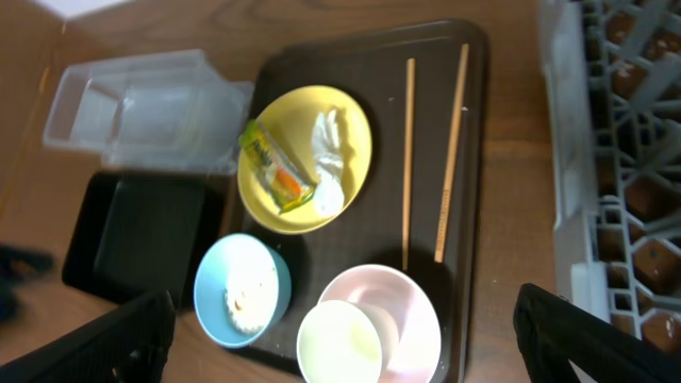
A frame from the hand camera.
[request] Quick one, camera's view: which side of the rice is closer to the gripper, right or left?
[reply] right
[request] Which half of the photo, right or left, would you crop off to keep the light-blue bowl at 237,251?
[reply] right
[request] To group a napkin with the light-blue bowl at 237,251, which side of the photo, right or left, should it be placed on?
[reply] left
